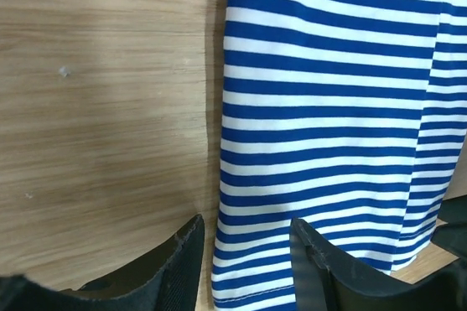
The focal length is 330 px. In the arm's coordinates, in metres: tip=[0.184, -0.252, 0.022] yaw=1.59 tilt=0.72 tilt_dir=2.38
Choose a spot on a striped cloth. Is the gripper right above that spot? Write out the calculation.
Striped cloth: at (352, 75)
Where the gripper would land: (247, 222)
Gap right in the image ≈ 0.054 m
Gap up in the image ≈ 0.062 m
Image right, in the arm's axes = (cos(yaw), sin(yaw)) = (cos(1.59), sin(1.59)) = (-0.019, 1.000)
Image up, in the arm's axes = (-sin(yaw), cos(yaw)) = (-1.000, -0.019)
Move = gap right · image right + gap up · image up = 0.054 · (-0.019, 1.000) + 0.062 · (-1.000, -0.019) = (-0.063, 0.053) m
Target = tip + move = (0.184, -0.252) + (-0.063, 0.053) = (0.121, -0.199) m
Length of the move = √((-0.063)² + 0.053²) = 0.082 m
Lined up (within 0.02 m)? 0.082 ≥ 0.02, so no
